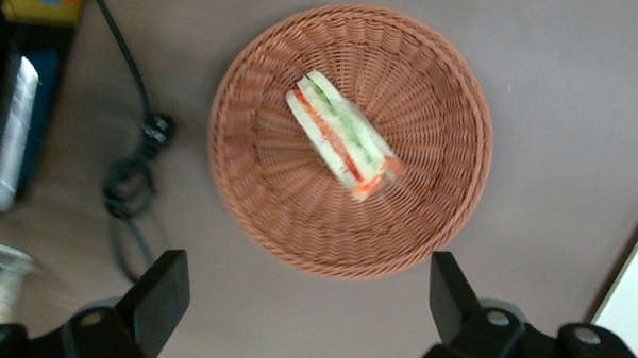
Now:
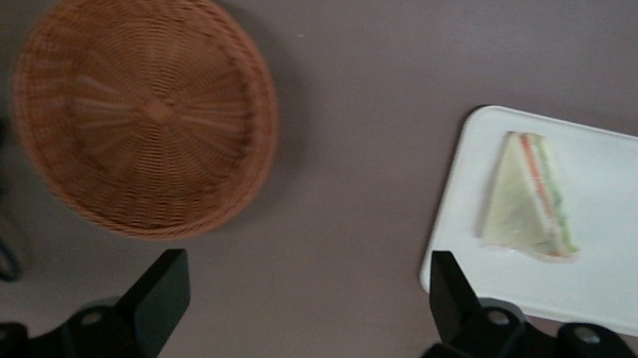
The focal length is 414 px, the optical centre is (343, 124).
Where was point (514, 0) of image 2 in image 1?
out of view
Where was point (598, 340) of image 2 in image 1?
on the gripper
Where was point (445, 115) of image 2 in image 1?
[633, 192]
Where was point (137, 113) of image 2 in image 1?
hidden
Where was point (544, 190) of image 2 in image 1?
out of view
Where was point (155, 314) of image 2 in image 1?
on the gripper
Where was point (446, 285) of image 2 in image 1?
on the gripper
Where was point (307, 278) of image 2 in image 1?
hidden
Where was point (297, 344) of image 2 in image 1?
out of view
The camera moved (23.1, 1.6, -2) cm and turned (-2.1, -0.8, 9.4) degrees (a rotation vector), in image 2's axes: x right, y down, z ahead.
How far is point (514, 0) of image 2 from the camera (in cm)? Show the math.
In image 1: out of view, so can't triangulate
Depth by eye ≈ 46.8 cm
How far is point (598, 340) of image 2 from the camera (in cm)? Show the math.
In image 1: it moves with the camera, so can't triangulate
Depth by eye ≈ 9.2 cm
